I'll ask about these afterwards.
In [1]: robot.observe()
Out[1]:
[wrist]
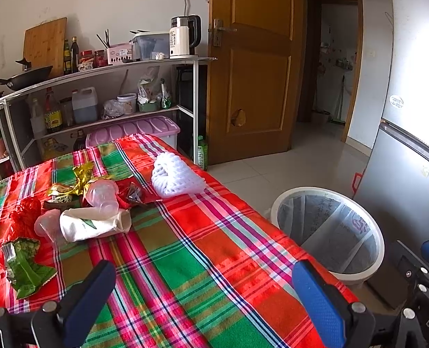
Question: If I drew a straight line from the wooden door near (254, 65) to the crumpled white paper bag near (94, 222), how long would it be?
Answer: 136.0 centimeters

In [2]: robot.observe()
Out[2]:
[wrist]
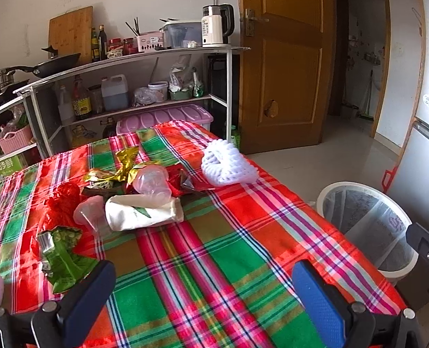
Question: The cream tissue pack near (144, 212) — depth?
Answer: 19.5 centimeters

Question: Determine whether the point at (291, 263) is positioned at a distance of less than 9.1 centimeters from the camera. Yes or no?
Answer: no

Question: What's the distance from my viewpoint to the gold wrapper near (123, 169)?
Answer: 30.3 centimeters

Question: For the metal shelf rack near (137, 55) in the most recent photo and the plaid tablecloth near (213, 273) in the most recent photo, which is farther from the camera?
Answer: the metal shelf rack

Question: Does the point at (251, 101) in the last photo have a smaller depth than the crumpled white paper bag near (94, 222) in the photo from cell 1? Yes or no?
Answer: no

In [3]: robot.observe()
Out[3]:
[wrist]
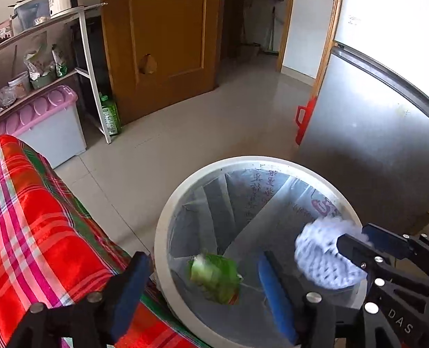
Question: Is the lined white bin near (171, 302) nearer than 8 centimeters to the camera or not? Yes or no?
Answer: no

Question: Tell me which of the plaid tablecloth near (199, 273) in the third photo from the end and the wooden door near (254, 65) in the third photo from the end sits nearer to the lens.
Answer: the plaid tablecloth

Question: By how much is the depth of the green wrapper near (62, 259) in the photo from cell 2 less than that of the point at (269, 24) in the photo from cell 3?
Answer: 254.7 centimeters

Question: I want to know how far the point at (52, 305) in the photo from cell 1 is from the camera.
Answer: 5.2 centimeters

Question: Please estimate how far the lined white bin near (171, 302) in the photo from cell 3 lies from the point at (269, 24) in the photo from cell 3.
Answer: 369.9 centimeters

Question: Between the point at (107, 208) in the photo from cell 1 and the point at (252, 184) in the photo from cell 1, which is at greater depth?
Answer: the point at (252, 184) in the photo from cell 1

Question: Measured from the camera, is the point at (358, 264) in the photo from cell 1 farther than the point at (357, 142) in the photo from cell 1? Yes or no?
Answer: no

